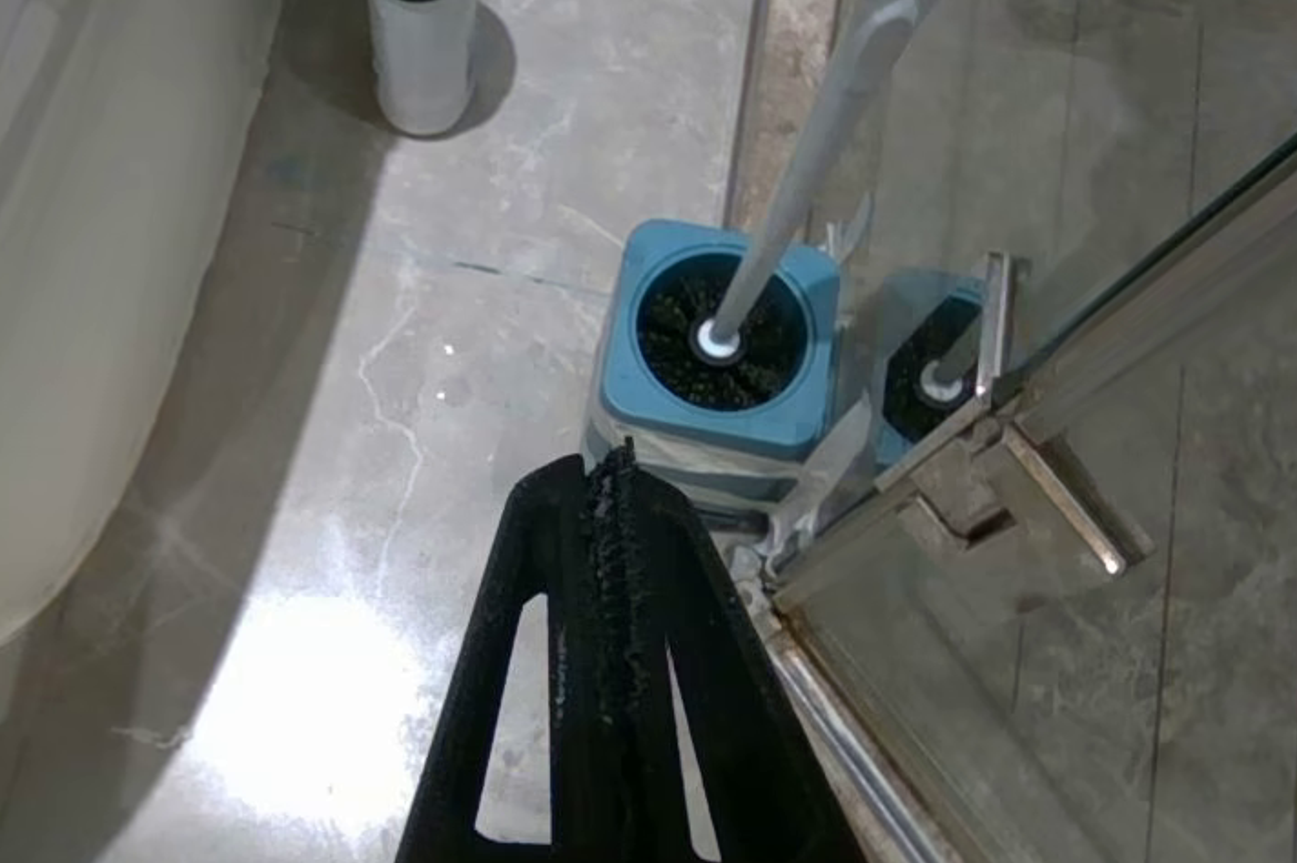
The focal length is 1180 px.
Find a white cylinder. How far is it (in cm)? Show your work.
Position in the image: (423, 59)
Opposite edges: (370, 17), (474, 17)
Size in the image = 474 - 370 = 104 px
True size ≈ 5.7 cm
Distance from the camera = focal length × true size / size in the image = 1180 × 5.7 / 104 = 64.7 cm
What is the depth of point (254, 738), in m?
0.653
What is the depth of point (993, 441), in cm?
35.3
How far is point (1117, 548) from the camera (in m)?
0.339
